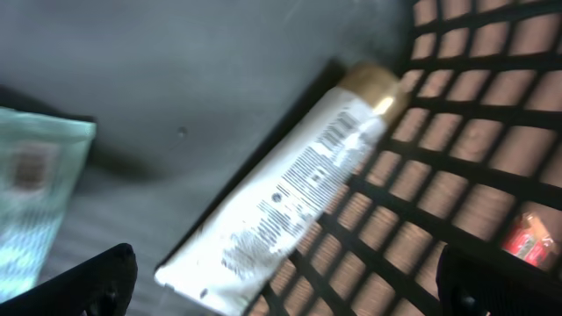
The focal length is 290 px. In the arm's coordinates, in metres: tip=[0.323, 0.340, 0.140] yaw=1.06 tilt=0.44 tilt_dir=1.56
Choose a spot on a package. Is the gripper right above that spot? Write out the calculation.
Package: at (219, 269)
Going straight down, the gripper lands at: (216, 166)
Offset right in the image ≈ -0.004 m
Offset up in the image ≈ -0.073 m
Image right, in the arm's axes = (cos(yaw), sin(yaw)) = (cos(1.06), sin(1.06)) = (0.489, 0.872)
Image up, in the arm's axes = (-sin(yaw), cos(yaw)) = (-0.872, 0.489)
Move = offset right * image right + offset up * image up = -0.004 * (0.489, 0.872) + (-0.073) * (-0.872, 0.489) = (0.062, -0.039) m
Goal = tip + move = (0.323, 0.340) + (0.062, -0.039) = (0.385, 0.301) m
Length of the move = sqrt(0.062^2 + (-0.039)^2) = 0.073 m
Lined up (within 0.02 m)? 0.073 >= 0.02, so no
